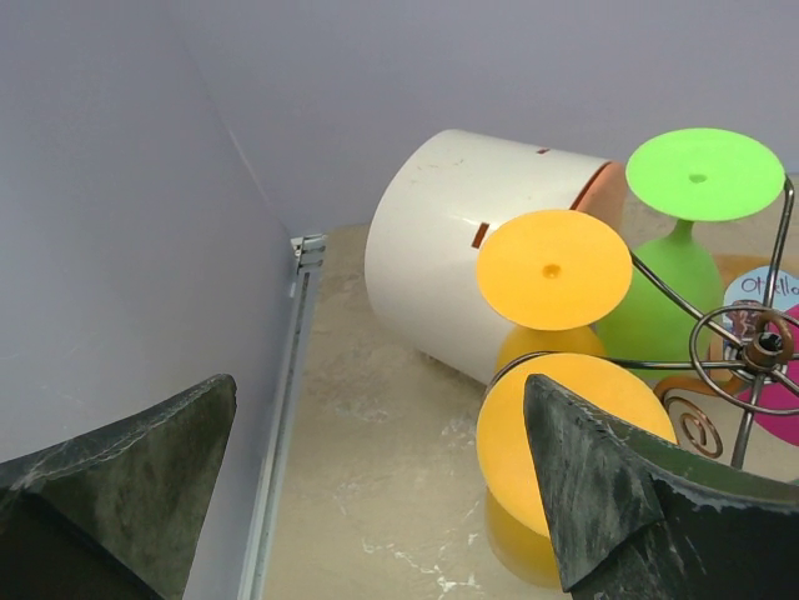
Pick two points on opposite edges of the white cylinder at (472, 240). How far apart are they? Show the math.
Actual size: about 22.5 cm
Endpoints: (396, 332), (549, 150)
Apparent size = sqrt((549 - 396)^2 + (332 - 150)^2) = 238 px
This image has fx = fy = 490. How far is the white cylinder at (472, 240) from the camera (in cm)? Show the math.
Depth = focal length * actual size / apparent size = 490 * 22.5 / 238 = 46.3 cm
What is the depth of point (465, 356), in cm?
45.2
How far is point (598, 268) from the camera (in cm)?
23.5
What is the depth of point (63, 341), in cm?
36.2
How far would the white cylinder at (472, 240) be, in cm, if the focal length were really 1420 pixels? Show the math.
Depth = focal length * actual size / apparent size = 1420 * 22.5 / 238 = 134.2 cm
